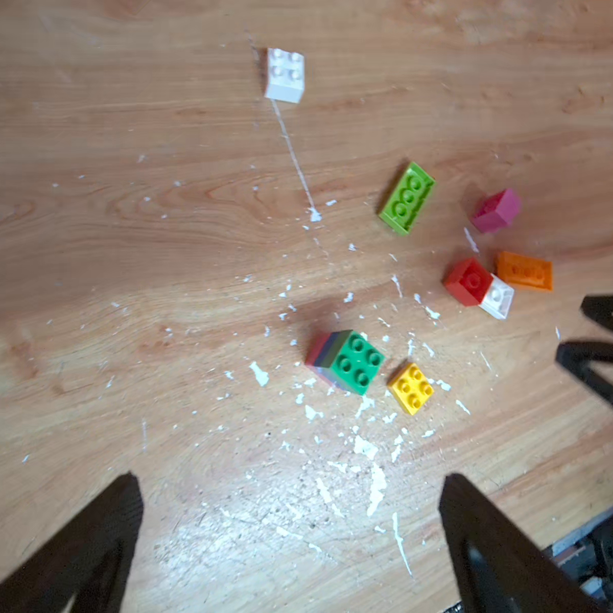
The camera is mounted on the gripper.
[request] Work out how far the white brick near <284, 75> is from the camera's viewpoint. Give it in centimeters. A rough figure will do.
[reply] 30
[request] How far is the green brick near <356, 361> from where the picture was taken? Give it in centimeters. A rough figure will do.
[reply] 24
[request] how far between the green brick near <356, 361> and the white brick near <284, 75>
Give it in centimeters. A rough figure will do.
[reply] 24
[request] Any idea how wide the white brick near <284, 75> is? Give it in centimeters. A rough figure will do.
[reply] 3
